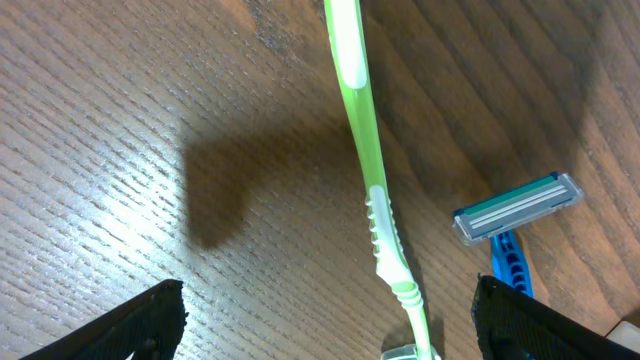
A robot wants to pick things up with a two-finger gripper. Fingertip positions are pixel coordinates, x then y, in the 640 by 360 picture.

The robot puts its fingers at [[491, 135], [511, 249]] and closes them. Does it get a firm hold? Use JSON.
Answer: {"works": true}

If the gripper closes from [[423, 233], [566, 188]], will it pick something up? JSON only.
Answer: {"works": true}

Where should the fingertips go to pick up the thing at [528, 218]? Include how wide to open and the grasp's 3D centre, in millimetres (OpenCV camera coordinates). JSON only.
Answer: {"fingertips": [[486, 156], [504, 236]], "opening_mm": 34, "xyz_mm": [64, 6, 119]}

